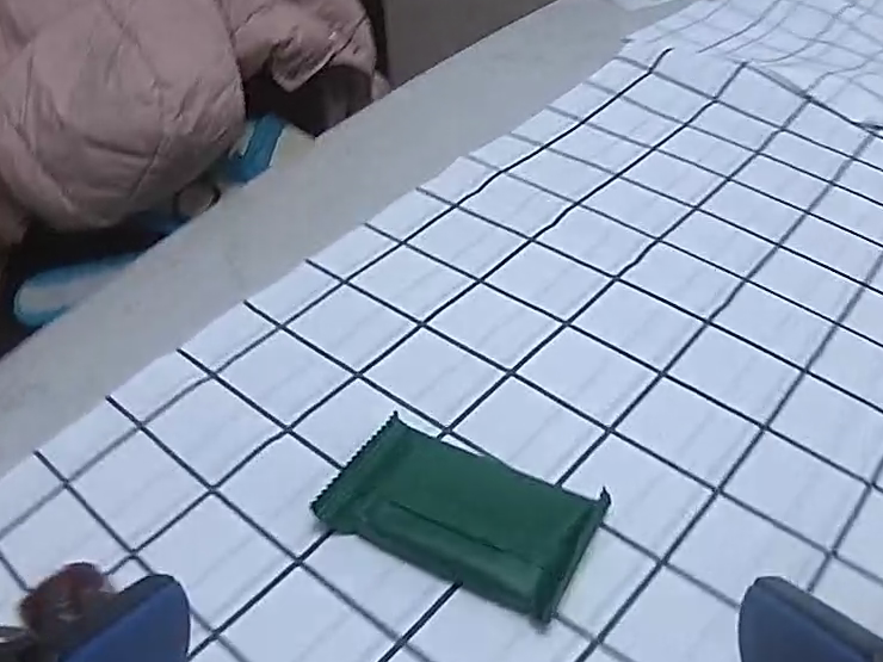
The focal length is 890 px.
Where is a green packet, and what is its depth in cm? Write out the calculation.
Position in the image: (470, 520)
Endpoints: (353, 459), (578, 562)
Span in pixels = √((578 - 353)² + (562 - 459)²) = 247 px
Physical span ≈ 8.7 cm
Distance = focal length · physical span / span in pixels = 890 · 8.7 / 247 = 31.3 cm
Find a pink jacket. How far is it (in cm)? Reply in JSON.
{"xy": [79, 68], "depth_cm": 80.2}
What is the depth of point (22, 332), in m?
0.853
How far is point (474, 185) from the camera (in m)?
0.457
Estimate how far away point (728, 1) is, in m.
0.635
